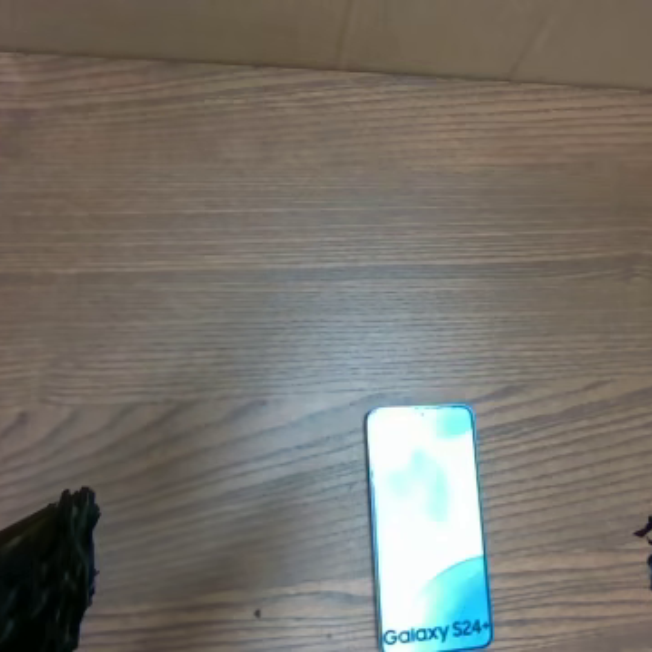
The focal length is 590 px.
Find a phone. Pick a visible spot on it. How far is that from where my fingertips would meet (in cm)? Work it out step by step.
Where the fingertips would meet: pixel (374, 535), depth ~ 9.5 cm
Phone: pixel (433, 594), depth ~ 37.8 cm
Ahead = object depth - fingertip depth = 37.8 - 9.5 = 28.3 cm
Right of the fingertips ~ 3.5 cm
Down from the fingertips ~ 13.9 cm
Total distance = sqrt(ahead**2 + right**2 + down**2) = sqrt(28.3**2 + 3.5**2 + 13.9**2) = 31.7 cm
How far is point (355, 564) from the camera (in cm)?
38.1
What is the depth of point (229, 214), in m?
0.416
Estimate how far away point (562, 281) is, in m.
0.456
